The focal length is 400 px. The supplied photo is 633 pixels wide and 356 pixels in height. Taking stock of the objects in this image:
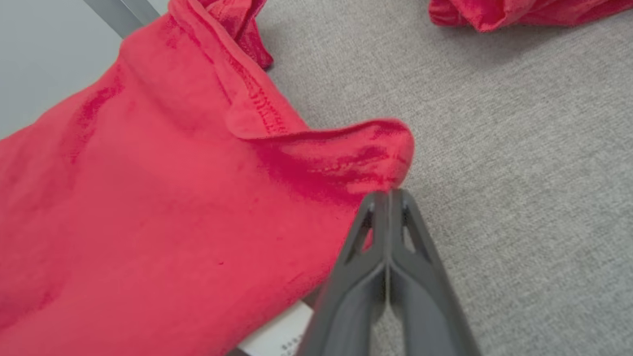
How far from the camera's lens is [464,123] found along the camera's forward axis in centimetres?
15.6

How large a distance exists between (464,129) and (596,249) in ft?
0.212

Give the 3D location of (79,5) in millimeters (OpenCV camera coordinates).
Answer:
(-346, -254, 626)

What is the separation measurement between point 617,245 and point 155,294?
157 mm

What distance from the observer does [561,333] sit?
106mm

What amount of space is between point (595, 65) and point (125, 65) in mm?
237

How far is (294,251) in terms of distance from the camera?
0.137 m

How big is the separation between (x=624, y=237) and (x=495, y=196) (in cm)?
4.1

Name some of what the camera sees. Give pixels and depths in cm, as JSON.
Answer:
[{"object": "hem", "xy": [243, 83], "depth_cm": 16.7}]

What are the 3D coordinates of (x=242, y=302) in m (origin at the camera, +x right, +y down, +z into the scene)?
(-0.024, 0.041, 0.137)

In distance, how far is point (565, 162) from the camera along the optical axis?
13.0 cm

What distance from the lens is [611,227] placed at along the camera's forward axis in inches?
4.48

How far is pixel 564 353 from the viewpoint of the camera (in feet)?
0.339

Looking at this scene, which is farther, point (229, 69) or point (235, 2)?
point (235, 2)

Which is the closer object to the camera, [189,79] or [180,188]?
[180,188]

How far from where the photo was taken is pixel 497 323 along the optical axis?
114 millimetres

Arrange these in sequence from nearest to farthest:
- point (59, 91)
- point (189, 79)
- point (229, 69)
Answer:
1. point (229, 69)
2. point (189, 79)
3. point (59, 91)

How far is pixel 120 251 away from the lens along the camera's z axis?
176mm
